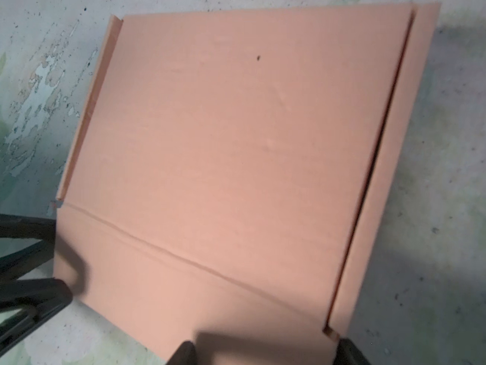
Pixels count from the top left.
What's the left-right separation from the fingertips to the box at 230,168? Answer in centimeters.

1.1 cm left

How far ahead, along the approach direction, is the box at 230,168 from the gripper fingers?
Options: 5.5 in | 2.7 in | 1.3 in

1.3 in

